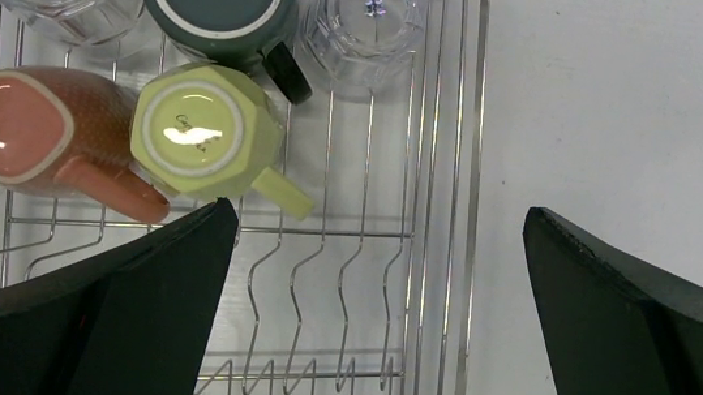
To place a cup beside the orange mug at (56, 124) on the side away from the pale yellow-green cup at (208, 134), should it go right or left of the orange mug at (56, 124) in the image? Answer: Left
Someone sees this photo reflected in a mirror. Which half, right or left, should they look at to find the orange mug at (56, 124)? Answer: Right
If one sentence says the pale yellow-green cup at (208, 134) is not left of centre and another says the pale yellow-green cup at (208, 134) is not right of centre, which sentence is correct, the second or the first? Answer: The second
